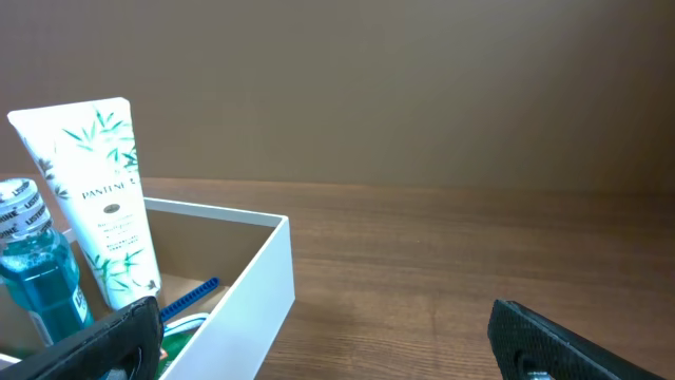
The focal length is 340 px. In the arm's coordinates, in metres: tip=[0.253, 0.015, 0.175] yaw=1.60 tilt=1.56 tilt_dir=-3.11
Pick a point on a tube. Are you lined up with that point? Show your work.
Tube: at (100, 201)
Where the gripper would land if it went straight down: below the picture
Offset right in the picture ≈ -0.192 m
Offset up in the picture ≈ 0.174 m
Picture right, in the arm's axes = (cos(yaw), sin(yaw)) = (cos(1.60), sin(1.60)) = (-0.029, 1.000)
Picture up, in the arm's axes = (-sin(yaw), cos(yaw)) = (-1.000, -0.029)
Move = offset right · picture right + offset up · picture up = -0.192 · (-0.029, 1.000) + 0.174 · (-1.000, -0.029) = (-0.168, -0.197) m
New position = tip + move = (0.253, 0.015) + (-0.168, -0.197) = (0.085, -0.182) m
Length of the move = √((-0.168)² + (-0.197)²) = 0.259 m
Lined up (within 0.02 m)? 0.259 ≥ 0.02, so no
